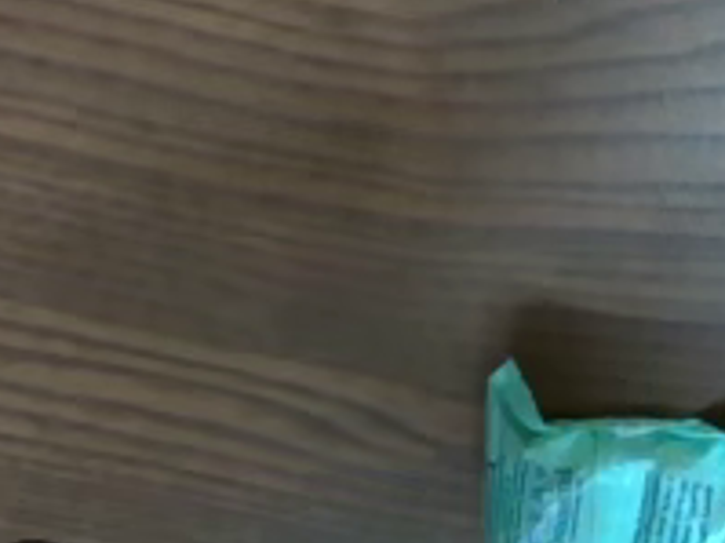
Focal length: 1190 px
### The point at <577, 9> — depth?
28.3 cm

### Report the point-to-point distance between the point at <23, 304> and the point at <704, 519>.
17.6 cm

### How far is the point at <577, 9> located from the point at <114, 260>?
13.0 cm

### Tell me how far into the scene the point at <147, 227> sits, measured from the camera.
31.4 cm

### depth of the point at <114, 260>
31.7 cm

### distance the point at <227, 344> and the point at <147, 227>
3.5 cm

### I want to know how far the point at <227, 344> is from the camera.
31.3 cm

### Distance of the point at <526, 92> from the lens?
28.8 cm

